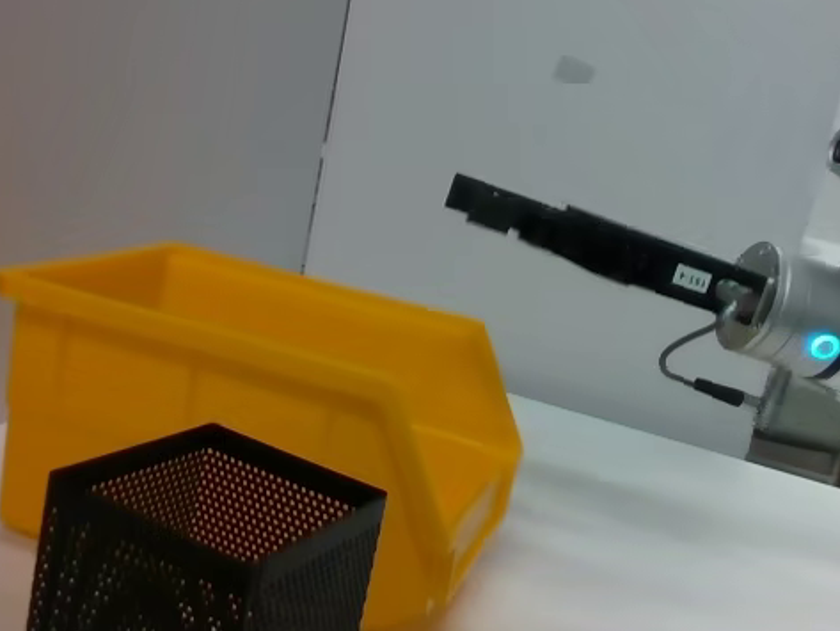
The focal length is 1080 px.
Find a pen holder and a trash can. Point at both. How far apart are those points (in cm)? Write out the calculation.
Pen holder: at (203, 585), depth ≈ 28.2 cm
Trash can: at (274, 391), depth ≈ 43.8 cm
Gap across the image ≈ 3.7 cm
Depth gap = 43.8 − 28.2 = 15.6 cm
Straight-line distance = √(gap across the image² + depth gap²) = √(3.7² + 15.6²) = 16.0 cm
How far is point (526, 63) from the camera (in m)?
0.869
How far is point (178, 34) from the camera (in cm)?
67.8
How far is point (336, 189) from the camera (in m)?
0.918
